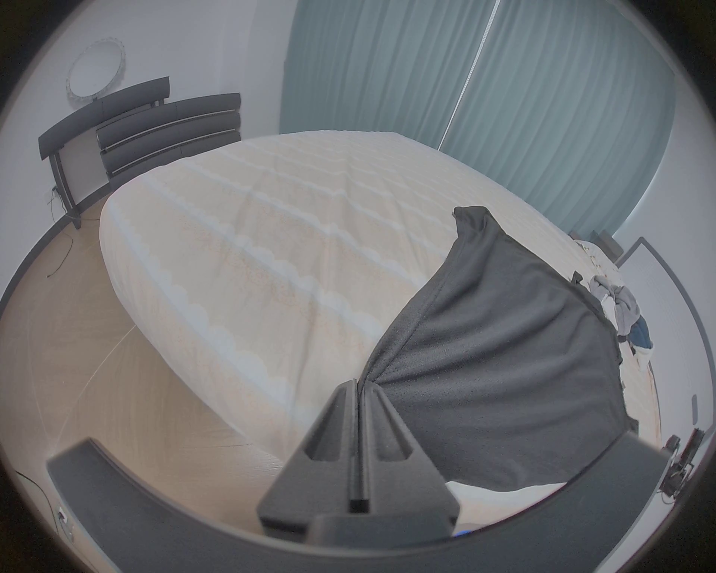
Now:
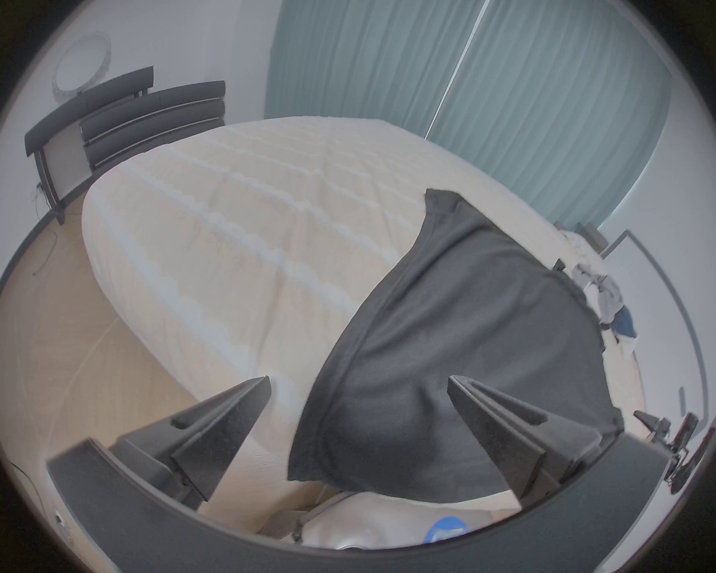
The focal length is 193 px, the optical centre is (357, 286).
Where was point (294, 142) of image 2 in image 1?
[315, 159]
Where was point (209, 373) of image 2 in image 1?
[244, 404]
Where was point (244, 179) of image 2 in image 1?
[268, 200]
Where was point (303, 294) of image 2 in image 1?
[337, 325]
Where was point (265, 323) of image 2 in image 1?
[301, 355]
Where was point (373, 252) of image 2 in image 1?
[402, 278]
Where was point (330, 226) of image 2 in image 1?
[359, 251]
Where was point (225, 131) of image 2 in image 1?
[245, 146]
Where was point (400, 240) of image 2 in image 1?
[427, 264]
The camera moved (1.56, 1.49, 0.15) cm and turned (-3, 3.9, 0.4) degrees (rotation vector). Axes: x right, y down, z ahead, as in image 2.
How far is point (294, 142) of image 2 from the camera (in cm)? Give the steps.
Match in image 1: (315, 159)
Lens distortion: too large to triangulate
Estimated depth: about 32.4 cm
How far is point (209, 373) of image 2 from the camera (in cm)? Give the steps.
Match in image 1: (244, 404)
Lens distortion: too large to triangulate
Estimated depth: about 9.4 cm
